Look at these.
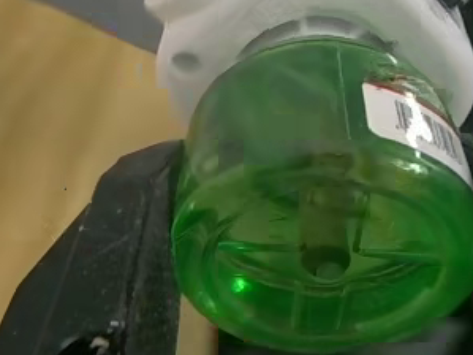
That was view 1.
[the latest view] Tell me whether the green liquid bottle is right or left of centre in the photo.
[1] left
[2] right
[2]
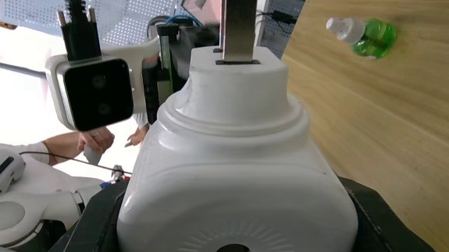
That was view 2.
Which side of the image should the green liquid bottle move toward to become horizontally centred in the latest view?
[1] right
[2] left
[2]
